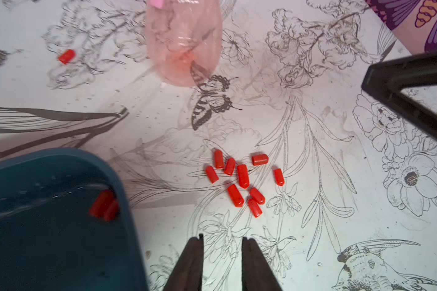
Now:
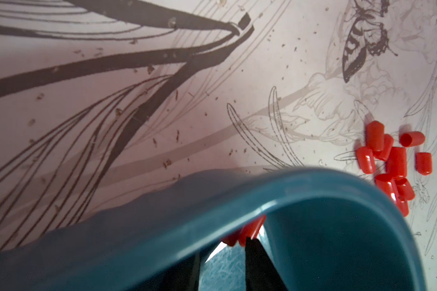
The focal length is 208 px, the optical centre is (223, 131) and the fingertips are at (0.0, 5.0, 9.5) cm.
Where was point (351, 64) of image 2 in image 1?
[198, 120]
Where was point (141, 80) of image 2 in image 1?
[67, 142]
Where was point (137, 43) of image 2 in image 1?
[68, 128]
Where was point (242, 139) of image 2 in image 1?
[118, 165]
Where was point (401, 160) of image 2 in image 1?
[242, 172]
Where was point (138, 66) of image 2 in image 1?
[67, 136]
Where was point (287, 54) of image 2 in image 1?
[150, 121]
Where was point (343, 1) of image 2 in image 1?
[190, 90]
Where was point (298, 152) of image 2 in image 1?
[157, 171]
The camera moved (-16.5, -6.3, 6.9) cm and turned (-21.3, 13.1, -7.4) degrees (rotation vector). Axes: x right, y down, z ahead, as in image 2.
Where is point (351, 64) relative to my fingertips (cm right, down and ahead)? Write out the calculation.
Match in image 1: (198, 120)
Lens distortion: small
Corrected for the turn = (198, 120) rotated by (21.3, -13.1, 7.4) degrees = (149, 26)
Shift in x = 149 - 351 = -202 px
Pixels from centre = 149 - 223 = -74 px
Depth = (focal length * move right - pixels from centre * move ahead) / shift = (208 * (-16.5) - (-74) * 6.9) / (-202) = (-3432 - (-510.6)) / (-202) = -2921.4 / (-202) = 14.5 cm
Right of the camera ~ 9.0 cm
Down from the camera ~ -4.4 cm
From the fingertips = (right, down, depth) - fingertips = (9.0, -4.4, 14.5) - (0.0, 5.0, 9.5) = (9.0, -9.4, 5.0) cm
If I closed now, would that point be between the fingertips? no
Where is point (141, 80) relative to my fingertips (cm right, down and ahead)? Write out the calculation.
Match in image 1: (67, 142)
Lens distortion: small
Corrected for the turn = (67, 142) rotated by (21.3, -13.1, 7.4) degrees = (-38, 22)
Shift in x = -38 - 141 = -179 px
Pixels from centre = -38 - 223 = -261 px
Depth = (focal length * move right - pixels from centre * move ahead) / shift = (208 * (-16.5) - (-261) * 6.9) / (-179) = (-3432 - (-1800.9)) / (-179) = -1631.1 / (-179) = 9.1 cm
Right of the camera = (x - centre x) * depth / focal length = (141 - 223) * 9.1 / 208 = -3.6 cm
Down from the camera = (y - centre y) * depth / focal length = (80 - 131) * 9.1 / 208 = -2.2 cm
From the fingertips = (right, down, depth) - fingertips = (-3.6, -2.2, 9.1) - (0.0, 5.0, 9.5) = (-3.6, -7.2, -0.4) cm
If I closed now, would that point be between the fingertips? no
